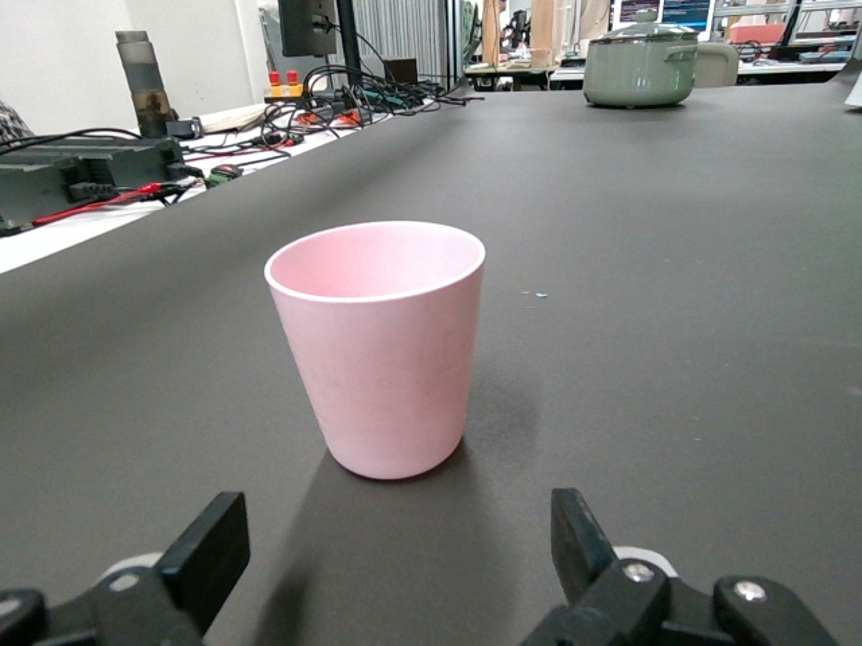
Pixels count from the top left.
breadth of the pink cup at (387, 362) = 65 millimetres
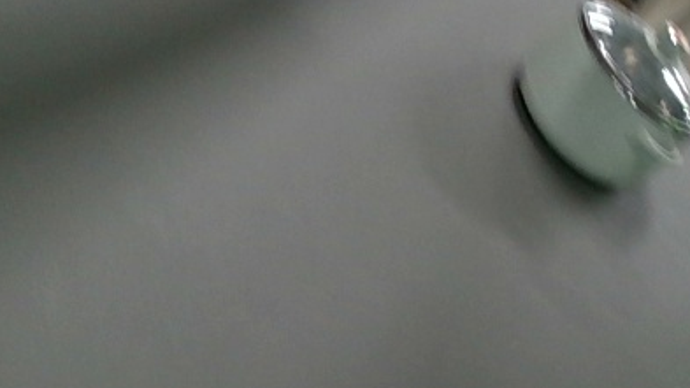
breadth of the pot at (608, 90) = 214 millimetres
